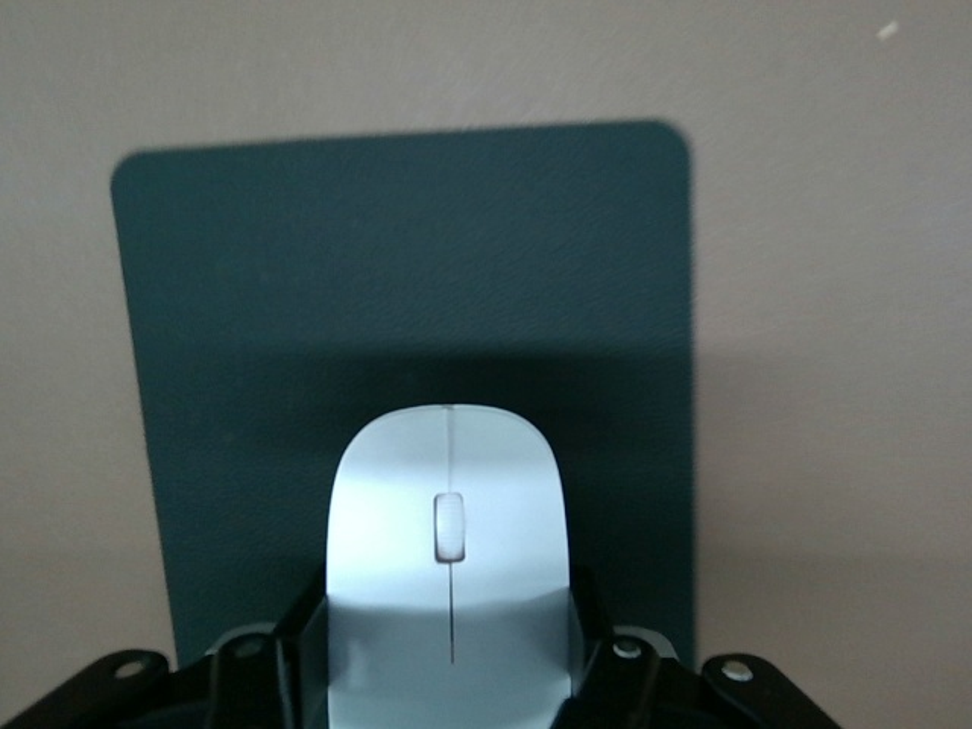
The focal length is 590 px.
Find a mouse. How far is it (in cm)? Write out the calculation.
Location: (447, 565)
Edge pixels: (325, 568), (568, 565)
Span in the image = √((568 − 325)² + (568 − 565)²) = 243 px
Physical span ≈ 5.7 cm
Distance from the camera = focal length × physical span ÷ span in the image = 590 × 5.7 ÷ 243 = 13.8 cm
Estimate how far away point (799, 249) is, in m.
0.166
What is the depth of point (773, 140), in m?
0.162
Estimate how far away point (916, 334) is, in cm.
17.0
